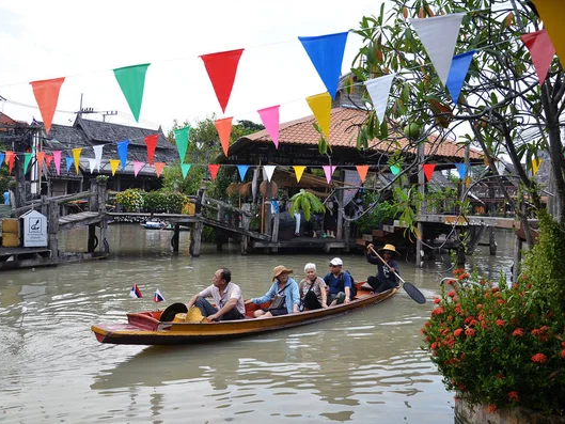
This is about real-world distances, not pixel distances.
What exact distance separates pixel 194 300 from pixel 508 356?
479 cm

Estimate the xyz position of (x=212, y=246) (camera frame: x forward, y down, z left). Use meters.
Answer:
(22.08, 1.39, 2.88)

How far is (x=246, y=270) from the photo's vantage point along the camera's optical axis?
15.3 m

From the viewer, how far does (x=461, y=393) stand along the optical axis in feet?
14.3

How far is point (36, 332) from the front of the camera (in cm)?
808

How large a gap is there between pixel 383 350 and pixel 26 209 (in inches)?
447

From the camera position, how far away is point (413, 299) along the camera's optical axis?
10.1 m

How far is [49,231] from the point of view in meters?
14.7

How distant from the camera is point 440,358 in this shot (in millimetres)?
4370

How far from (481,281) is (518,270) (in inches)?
171

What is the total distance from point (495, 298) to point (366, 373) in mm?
2514

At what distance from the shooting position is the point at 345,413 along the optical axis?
17.2 feet

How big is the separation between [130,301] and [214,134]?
17390mm

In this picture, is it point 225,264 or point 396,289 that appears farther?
point 225,264

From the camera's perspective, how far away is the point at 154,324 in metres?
6.96

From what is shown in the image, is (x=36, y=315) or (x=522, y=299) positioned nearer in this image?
(x=522, y=299)

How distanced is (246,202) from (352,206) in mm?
4216

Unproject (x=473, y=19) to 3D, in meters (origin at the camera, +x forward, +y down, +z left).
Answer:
(4.92, -1.74, -1.73)

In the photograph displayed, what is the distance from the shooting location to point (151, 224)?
30.2 meters

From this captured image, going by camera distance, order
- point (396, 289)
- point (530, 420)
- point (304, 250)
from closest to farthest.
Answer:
1. point (530, 420)
2. point (396, 289)
3. point (304, 250)

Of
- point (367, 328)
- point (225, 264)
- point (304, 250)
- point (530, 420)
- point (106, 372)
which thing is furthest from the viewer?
point (304, 250)

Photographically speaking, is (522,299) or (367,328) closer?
(522,299)

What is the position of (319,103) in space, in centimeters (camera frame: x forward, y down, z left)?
(624, -126, -43)
